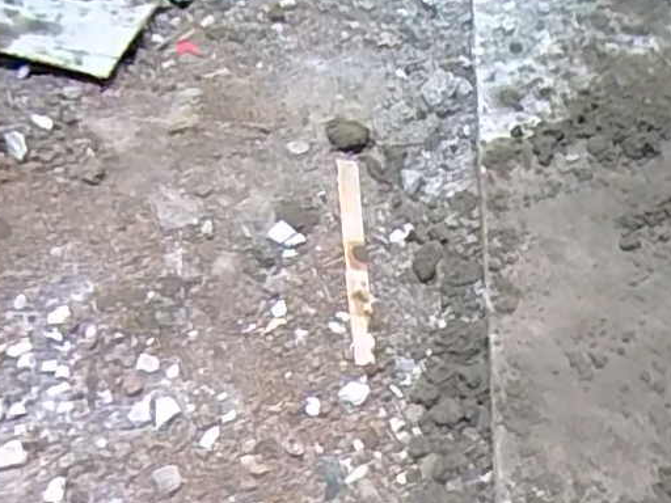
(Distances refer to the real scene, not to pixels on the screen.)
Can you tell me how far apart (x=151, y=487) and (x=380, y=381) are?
0.830 ft

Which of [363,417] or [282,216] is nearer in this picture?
[363,417]

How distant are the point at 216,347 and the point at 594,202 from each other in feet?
1.541

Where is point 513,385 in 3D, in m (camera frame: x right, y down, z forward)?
(0.172, 0.130, 0.729)

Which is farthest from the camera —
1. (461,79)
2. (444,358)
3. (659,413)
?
(461,79)

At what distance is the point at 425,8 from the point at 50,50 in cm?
59.2

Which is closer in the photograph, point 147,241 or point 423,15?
point 147,241

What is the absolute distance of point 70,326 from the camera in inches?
32.03

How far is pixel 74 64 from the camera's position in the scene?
3.566 feet

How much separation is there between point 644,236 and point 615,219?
0.038 m

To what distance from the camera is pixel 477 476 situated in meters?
0.705

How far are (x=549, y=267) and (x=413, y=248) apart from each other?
17.2cm

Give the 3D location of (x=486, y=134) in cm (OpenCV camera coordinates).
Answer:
(20.1, -15.5, 100.4)

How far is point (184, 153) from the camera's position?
3.282ft

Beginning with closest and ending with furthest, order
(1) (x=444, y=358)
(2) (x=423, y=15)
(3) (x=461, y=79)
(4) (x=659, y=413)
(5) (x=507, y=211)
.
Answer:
1. (4) (x=659, y=413)
2. (1) (x=444, y=358)
3. (5) (x=507, y=211)
4. (3) (x=461, y=79)
5. (2) (x=423, y=15)

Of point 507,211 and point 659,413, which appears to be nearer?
point 659,413

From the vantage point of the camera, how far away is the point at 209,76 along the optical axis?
1134 mm

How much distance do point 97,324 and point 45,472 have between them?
0.166 metres

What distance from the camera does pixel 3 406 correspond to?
29.76 inches

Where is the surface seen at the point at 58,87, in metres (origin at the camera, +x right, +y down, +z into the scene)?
(-0.390, -0.231, 1.084)

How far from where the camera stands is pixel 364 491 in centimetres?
71.2

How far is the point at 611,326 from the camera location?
0.771 m

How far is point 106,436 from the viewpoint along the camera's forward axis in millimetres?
743
